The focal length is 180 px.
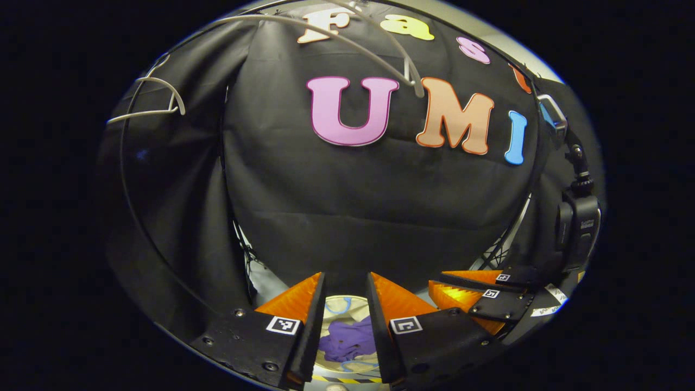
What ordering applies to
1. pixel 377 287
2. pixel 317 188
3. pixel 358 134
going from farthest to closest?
pixel 317 188 > pixel 358 134 > pixel 377 287

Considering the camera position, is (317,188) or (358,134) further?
(317,188)

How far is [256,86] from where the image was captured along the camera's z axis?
1.425 feet

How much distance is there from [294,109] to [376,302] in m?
0.580

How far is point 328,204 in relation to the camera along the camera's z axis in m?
0.577

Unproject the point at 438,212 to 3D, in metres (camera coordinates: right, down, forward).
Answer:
(0.336, 0.055, 0.574)

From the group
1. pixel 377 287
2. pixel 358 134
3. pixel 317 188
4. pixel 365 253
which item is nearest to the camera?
pixel 377 287

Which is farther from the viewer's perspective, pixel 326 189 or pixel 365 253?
pixel 365 253

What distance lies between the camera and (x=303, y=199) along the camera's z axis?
0.571m

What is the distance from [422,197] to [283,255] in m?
0.619

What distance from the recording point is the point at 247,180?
1.787 ft

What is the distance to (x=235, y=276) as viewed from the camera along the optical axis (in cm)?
57.6

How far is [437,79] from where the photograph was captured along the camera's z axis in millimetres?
373

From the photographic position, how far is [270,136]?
494 mm

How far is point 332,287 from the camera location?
0.753m

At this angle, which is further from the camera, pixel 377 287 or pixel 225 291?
pixel 225 291

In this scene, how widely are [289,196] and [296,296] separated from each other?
0.501 metres

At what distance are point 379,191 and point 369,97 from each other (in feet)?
1.136

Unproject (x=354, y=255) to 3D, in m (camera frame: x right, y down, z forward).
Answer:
(0.030, 0.257, 0.661)

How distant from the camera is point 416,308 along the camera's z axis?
0.084m

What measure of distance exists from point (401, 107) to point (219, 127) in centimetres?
63.3

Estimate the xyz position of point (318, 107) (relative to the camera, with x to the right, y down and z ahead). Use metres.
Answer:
(-0.088, -0.322, 0.468)

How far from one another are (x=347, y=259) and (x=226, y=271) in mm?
523
